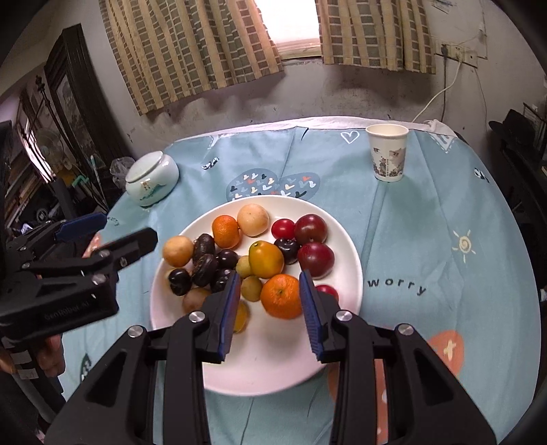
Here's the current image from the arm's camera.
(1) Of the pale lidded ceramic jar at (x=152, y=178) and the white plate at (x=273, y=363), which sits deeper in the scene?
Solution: The pale lidded ceramic jar.
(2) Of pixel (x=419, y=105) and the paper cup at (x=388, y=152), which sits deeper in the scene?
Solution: Pixel (x=419, y=105).
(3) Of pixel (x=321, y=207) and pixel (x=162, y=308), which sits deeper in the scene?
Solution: Pixel (x=321, y=207).
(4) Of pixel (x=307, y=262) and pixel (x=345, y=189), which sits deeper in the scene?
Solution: Pixel (x=345, y=189).
